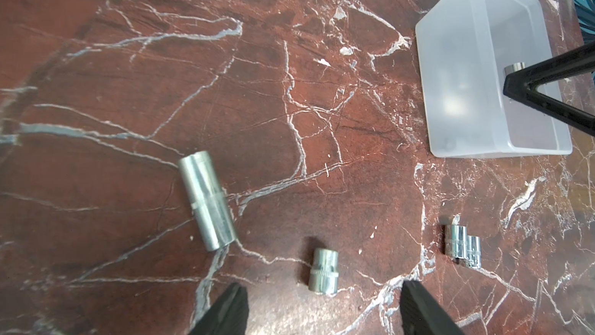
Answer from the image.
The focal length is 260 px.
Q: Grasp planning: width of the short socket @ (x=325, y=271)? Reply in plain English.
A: In reality, the short socket @ (x=325, y=271) is 0.018 metres wide.
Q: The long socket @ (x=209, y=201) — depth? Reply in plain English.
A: Looking through the camera, the long socket @ (x=209, y=201) is about 0.133 metres away.
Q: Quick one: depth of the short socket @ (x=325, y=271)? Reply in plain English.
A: The short socket @ (x=325, y=271) is at a depth of 0.157 metres.
